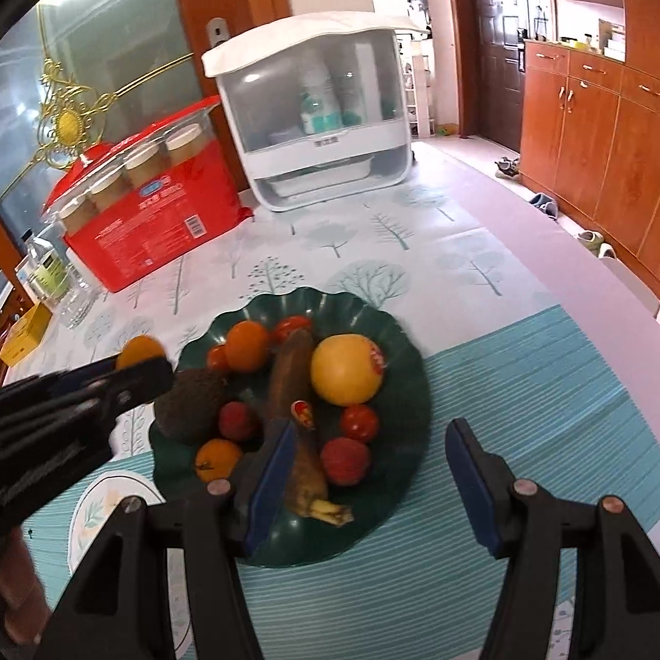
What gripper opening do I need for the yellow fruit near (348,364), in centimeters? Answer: Roughly 5.2 centimeters.
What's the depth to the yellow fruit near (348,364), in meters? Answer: Roughly 0.215 meters.
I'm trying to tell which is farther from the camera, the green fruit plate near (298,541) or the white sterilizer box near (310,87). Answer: The white sterilizer box.
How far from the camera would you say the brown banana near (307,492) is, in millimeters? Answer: Roughly 167 millimeters.
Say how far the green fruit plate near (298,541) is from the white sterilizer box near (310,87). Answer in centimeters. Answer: Roughly 50.1 centimeters.
